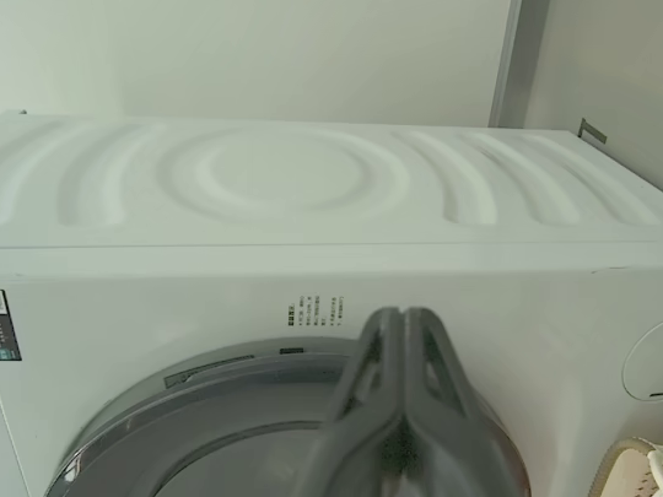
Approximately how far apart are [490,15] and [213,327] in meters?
0.75

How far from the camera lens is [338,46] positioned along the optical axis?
96.3 cm

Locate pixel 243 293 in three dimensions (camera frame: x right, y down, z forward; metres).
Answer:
(-0.061, 0.032, 0.424)

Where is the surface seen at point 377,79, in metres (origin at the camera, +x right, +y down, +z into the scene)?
(0.073, -0.264, 0.987)

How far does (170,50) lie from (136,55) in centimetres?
4.8

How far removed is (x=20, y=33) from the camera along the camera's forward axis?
90.2 cm

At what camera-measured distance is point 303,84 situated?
3.218 feet

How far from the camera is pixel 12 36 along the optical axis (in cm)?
90.3

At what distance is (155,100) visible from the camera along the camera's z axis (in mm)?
968

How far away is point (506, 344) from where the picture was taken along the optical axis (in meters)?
0.46

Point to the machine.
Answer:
(284, 188)

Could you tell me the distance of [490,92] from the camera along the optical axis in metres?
1.01

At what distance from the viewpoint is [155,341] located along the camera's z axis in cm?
43.4

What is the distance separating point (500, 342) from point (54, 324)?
1.049ft
